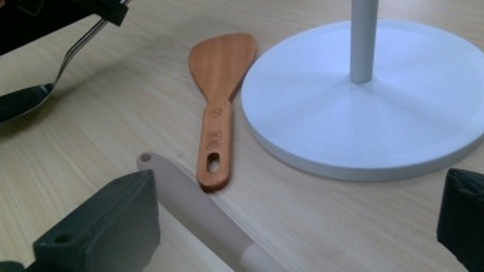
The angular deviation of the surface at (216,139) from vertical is 89 degrees.
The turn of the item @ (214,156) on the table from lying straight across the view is 89 degrees.
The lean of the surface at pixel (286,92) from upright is 89 degrees.
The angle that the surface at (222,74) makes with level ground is 2 degrees.
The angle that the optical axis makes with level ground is 41 degrees.
